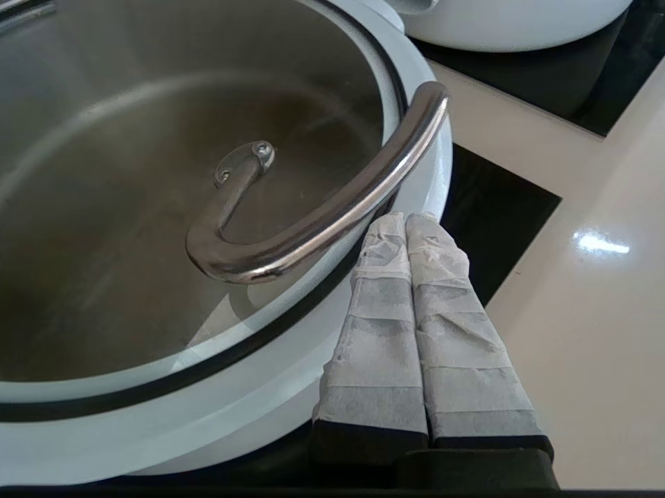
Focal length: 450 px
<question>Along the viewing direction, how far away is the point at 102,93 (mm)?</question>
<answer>365</answer>
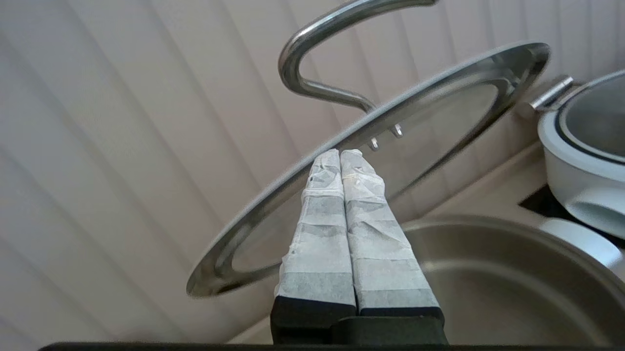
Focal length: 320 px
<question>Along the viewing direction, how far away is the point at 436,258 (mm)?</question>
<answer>442</answer>
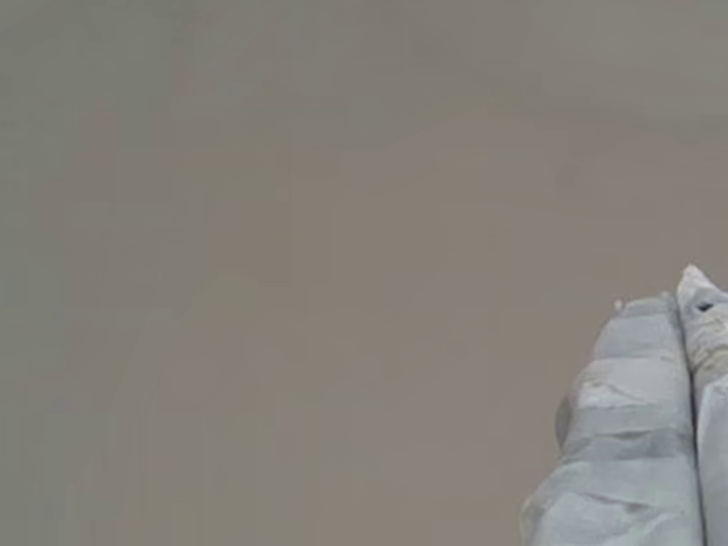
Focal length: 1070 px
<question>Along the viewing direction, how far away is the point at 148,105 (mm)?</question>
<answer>353</answer>
